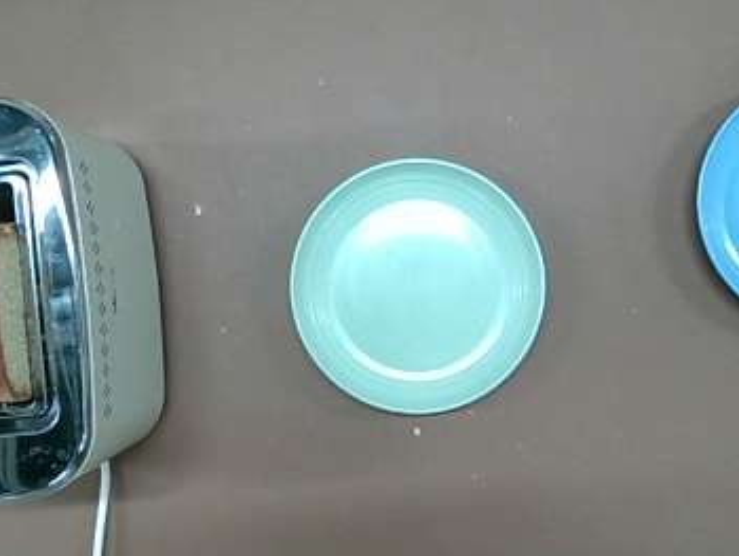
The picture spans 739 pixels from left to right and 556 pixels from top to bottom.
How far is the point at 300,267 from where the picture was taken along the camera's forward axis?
644mm

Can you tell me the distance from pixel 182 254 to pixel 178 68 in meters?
0.154

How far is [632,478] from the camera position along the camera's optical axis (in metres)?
0.657

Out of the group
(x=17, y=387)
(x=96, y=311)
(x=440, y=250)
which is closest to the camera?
(x=17, y=387)

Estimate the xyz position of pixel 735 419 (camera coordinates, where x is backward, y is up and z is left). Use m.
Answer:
(-0.654, -0.112, -0.290)

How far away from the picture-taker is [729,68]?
65.5 cm

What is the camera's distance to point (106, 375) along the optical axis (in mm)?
523

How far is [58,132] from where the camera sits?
0.500 m

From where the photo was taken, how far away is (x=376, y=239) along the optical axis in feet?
2.148

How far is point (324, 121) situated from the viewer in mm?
666

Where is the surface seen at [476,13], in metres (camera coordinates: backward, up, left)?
(-0.662, 0.213, -0.086)

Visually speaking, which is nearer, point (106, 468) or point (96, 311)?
point (96, 311)

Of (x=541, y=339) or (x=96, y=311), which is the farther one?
(x=541, y=339)

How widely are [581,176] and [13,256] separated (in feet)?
1.402

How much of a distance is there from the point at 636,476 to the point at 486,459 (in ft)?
0.392

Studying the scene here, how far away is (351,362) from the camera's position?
651 millimetres

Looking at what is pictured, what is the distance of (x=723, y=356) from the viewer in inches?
25.77

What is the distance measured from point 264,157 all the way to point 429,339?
0.653ft

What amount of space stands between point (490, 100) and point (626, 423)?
0.280 meters

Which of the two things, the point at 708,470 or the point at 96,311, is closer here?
the point at 96,311

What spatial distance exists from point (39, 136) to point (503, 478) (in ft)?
1.412

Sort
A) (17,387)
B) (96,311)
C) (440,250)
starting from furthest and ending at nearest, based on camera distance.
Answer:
(440,250) → (96,311) → (17,387)

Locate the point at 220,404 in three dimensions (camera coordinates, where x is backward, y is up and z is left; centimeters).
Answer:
(-66.7, -10.4, 12.3)
